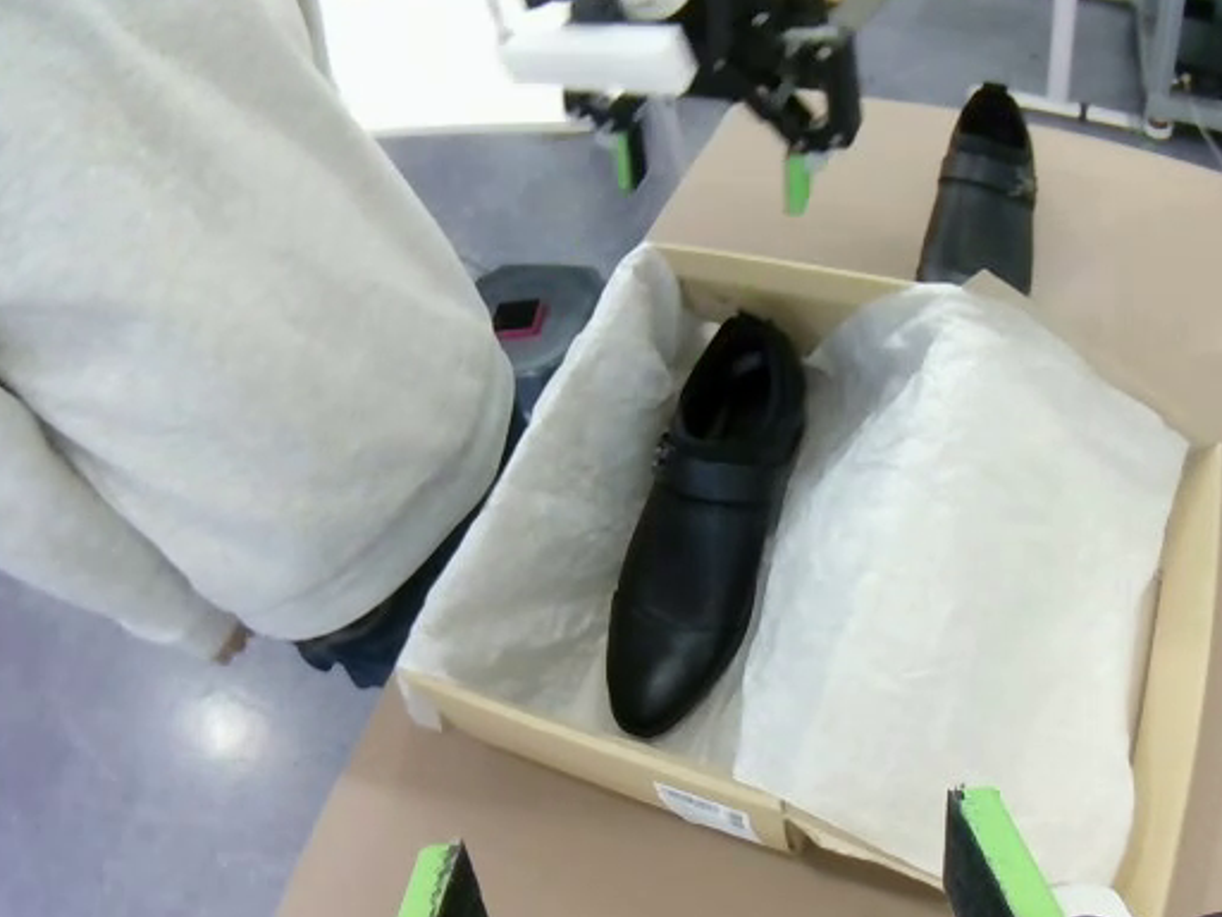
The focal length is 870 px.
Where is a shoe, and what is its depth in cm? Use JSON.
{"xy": [681, 612], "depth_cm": 50.4}
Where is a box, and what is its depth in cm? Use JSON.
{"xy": [807, 302], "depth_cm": 55.7}
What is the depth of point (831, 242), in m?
0.709
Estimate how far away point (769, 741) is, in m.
0.385
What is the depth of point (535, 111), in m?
0.868
